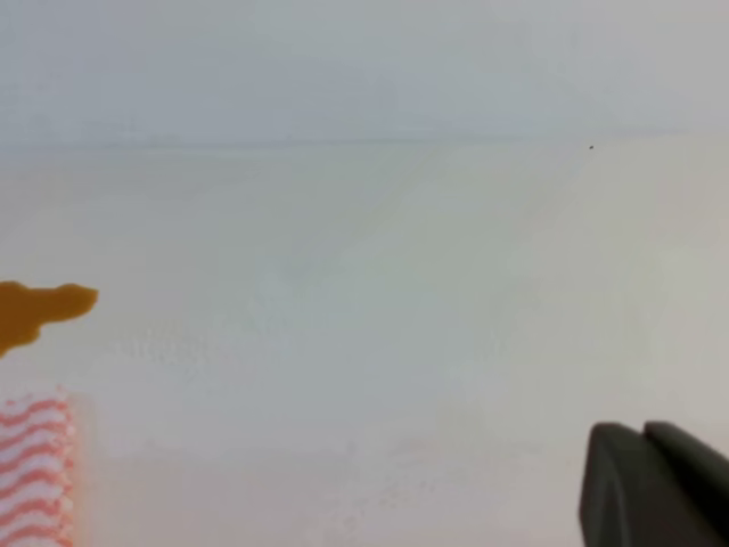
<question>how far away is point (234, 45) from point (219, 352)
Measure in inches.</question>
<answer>11in.</answer>
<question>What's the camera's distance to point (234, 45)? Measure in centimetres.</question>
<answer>47cm.</answer>
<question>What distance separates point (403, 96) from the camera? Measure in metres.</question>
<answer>0.50m.</answer>
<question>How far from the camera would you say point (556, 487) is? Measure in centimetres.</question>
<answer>27cm.</answer>
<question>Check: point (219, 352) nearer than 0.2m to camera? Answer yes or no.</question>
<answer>No.</answer>
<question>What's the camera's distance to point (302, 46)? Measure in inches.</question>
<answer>19in.</answer>
